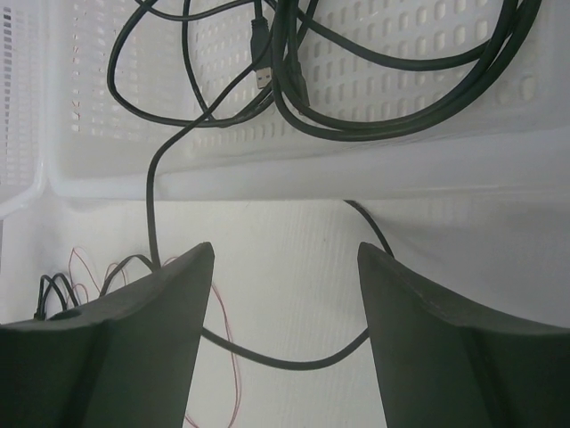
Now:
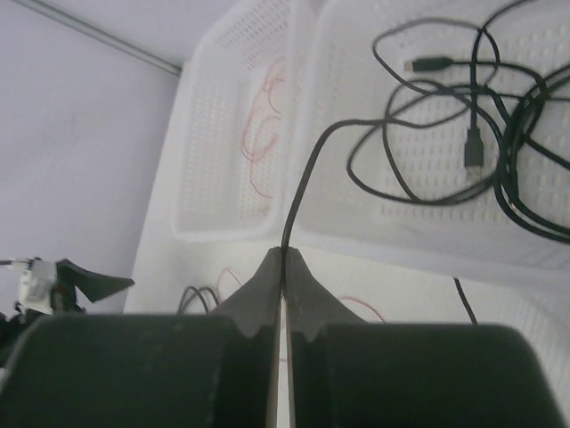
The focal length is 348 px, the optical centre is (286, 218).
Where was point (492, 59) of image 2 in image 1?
out of view
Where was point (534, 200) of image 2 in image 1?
[326, 96]
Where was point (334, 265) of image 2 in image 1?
[162, 220]
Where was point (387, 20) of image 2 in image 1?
out of view
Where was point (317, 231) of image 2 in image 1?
[85, 175]
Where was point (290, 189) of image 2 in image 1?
[52, 127]
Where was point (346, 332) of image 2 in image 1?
on the gripper
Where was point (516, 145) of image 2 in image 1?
[293, 30]
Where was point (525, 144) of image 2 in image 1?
[308, 28]
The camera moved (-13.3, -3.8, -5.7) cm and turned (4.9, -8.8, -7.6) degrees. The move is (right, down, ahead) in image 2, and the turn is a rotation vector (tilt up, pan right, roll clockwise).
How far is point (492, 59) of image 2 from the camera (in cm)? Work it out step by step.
Match in image 1: out of view, so can't triangulate
Depth by eye ≈ 31.5 cm
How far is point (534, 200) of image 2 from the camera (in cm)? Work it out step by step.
Match in image 1: (326, 96)
Lens distortion: small
Corrected for the turn = (326, 96) rotated by (-4.9, 8.8, 7.6) degrees = (394, 135)
Disparity in x = 394 - 534 = -140 px
Pixels from centre = 394 - 286 = 108 px
Depth = (focal length · move right - pixels from centre · move ahead) / disparity = (348 · (-13.3) - 108 · (-5.7)) / (-140) = (-4628.4 - (-615.6)) / (-140) = -4012.8 / (-140) = 28.7 cm
